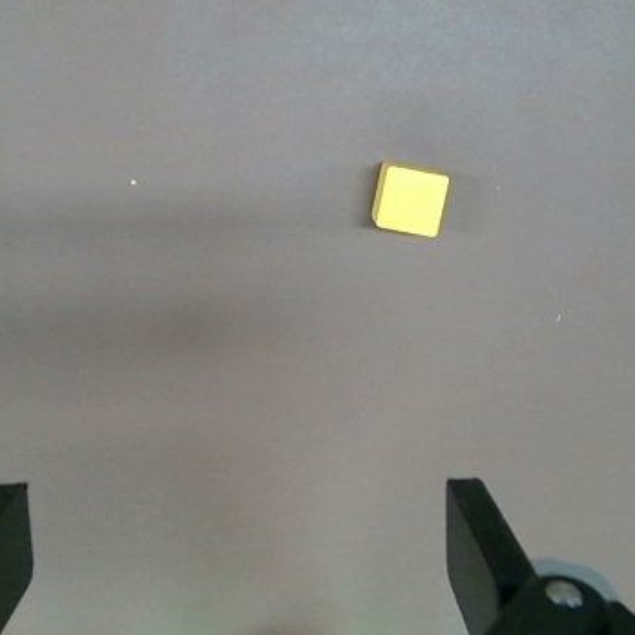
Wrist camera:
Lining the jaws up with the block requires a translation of 4.5 in to the right and 1.7 in up.
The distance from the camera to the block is 22.1 in.
